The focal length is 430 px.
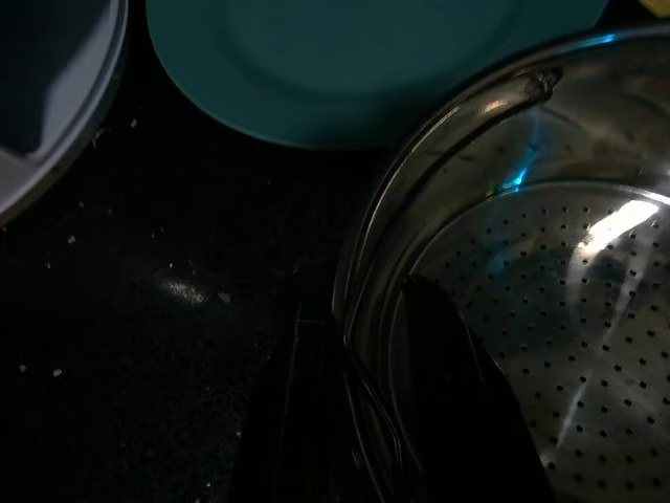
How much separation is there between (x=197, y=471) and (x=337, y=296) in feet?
0.348

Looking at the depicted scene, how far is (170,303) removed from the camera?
0.598ft

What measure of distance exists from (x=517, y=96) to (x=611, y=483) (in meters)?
0.130

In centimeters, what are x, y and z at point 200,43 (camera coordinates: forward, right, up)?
(21.5, -7.0, 10.3)

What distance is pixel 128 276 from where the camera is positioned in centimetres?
19.0

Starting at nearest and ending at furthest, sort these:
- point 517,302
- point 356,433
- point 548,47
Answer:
point 356,433
point 548,47
point 517,302

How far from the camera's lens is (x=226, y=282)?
0.182m

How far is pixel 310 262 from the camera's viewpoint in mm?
180

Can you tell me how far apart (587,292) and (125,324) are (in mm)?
189

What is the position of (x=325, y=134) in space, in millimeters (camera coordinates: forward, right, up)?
(190, -6, 51)

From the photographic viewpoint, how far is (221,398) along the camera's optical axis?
166 mm

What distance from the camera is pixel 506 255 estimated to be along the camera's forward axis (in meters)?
0.170

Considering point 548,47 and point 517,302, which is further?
point 517,302

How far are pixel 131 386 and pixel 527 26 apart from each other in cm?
23.5

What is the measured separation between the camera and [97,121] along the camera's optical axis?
216mm

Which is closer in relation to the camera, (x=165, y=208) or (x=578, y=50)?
(x=578, y=50)

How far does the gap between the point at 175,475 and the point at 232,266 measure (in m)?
0.083

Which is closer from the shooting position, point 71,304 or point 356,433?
point 356,433

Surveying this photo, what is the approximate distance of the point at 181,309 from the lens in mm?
181

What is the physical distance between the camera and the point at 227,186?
0.647ft

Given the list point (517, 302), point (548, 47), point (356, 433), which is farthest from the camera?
point (517, 302)

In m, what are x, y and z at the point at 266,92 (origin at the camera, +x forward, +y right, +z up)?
(0.204, -0.035, 0.074)

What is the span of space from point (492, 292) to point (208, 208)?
0.418 feet
